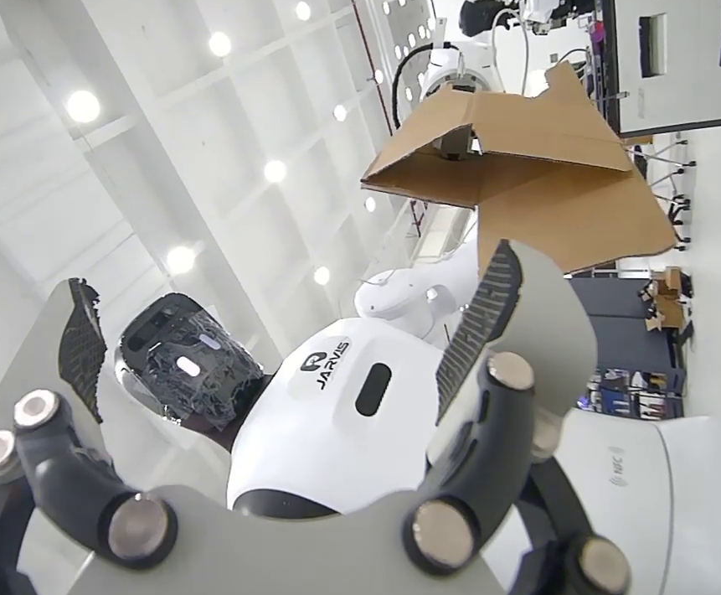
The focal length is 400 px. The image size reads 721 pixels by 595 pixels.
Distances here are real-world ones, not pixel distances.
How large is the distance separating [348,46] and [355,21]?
0.559m

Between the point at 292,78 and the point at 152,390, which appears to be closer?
the point at 152,390

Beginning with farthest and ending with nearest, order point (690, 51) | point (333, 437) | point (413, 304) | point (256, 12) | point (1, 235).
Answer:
point (256, 12) > point (1, 235) > point (690, 51) > point (413, 304) > point (333, 437)

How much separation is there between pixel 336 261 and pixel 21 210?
4.322 meters

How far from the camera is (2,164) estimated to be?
3436mm

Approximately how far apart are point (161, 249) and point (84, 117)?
176.7cm

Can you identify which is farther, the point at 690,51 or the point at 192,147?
the point at 192,147

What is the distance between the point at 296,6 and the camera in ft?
19.601

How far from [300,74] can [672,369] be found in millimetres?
5922

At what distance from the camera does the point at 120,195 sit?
4.350m

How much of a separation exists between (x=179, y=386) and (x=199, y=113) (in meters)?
5.226

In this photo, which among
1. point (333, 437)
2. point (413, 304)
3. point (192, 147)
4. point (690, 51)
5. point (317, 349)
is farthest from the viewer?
point (192, 147)

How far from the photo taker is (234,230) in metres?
5.213

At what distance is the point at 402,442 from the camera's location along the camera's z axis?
1.396 feet

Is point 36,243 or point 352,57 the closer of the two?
point 36,243

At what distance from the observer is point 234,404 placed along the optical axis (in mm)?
573

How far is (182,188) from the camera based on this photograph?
453.4 centimetres

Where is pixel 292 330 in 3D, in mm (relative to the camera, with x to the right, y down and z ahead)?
(-1032, 514, 5968)

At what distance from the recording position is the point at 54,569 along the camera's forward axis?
4.229 m

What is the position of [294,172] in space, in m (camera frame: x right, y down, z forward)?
(-1.030, -1.881, 5.984)

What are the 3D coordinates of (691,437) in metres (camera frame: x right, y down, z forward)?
(0.301, 0.128, 0.402)

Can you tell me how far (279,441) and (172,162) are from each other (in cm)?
481.2

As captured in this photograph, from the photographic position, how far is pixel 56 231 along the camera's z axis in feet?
12.457
